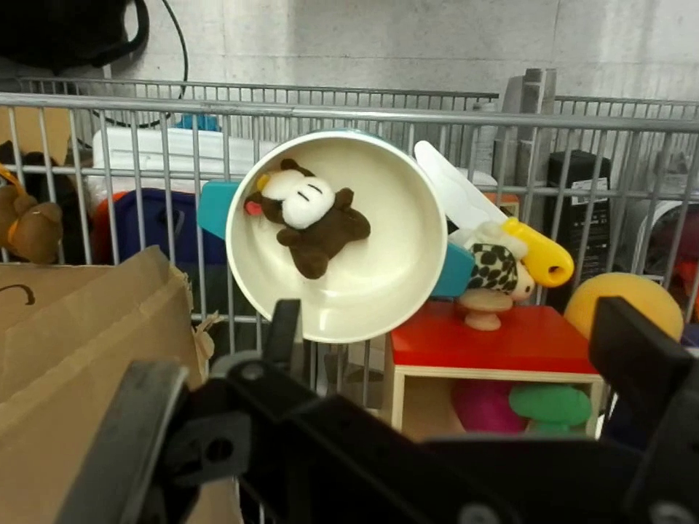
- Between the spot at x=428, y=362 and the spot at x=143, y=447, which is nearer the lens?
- The spot at x=143, y=447
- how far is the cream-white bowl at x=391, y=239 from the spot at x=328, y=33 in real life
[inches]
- 31.2 in
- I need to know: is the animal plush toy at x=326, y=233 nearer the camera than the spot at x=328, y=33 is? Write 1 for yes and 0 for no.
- 1
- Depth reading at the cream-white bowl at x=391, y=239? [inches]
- 13.4 in
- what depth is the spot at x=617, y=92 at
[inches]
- 39.7 in
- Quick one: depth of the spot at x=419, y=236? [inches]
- 12.7 in
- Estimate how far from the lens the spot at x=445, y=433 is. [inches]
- 14.3 in
